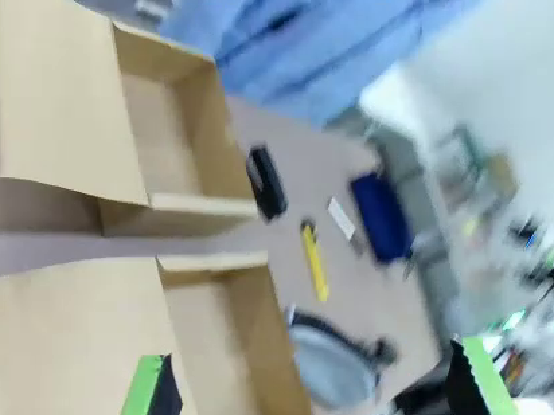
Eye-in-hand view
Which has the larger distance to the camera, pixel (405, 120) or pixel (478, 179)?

Pixel (478, 179).

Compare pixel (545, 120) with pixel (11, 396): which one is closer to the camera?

Pixel (11, 396) is nearer.

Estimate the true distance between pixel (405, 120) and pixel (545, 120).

Around 1.83 metres.

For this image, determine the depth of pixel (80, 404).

It's 0.33 metres away.

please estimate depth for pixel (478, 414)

Roughly 0.10 metres.

